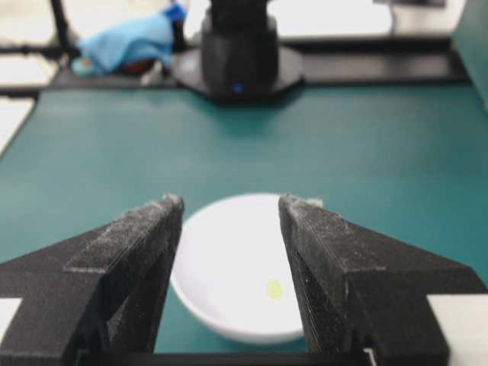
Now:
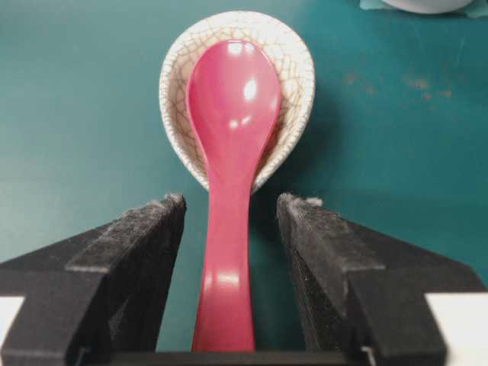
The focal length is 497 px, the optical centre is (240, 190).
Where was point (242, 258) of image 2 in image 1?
out of view
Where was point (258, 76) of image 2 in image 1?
out of view
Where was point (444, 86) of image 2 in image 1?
out of view
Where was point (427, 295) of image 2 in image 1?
on the gripper
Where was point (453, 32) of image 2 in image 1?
[270, 351]
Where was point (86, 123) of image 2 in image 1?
out of view
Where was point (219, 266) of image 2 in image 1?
out of view
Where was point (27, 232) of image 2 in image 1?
out of view
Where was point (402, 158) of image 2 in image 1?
out of view
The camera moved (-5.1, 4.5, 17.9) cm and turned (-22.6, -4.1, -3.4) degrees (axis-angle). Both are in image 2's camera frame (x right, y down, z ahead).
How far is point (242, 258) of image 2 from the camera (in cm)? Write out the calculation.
In image 1: out of view, so can't triangulate
Depth ≈ 15.7 cm
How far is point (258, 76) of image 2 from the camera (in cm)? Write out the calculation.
In image 1: out of view, so can't triangulate
Depth ≈ 19.6 cm
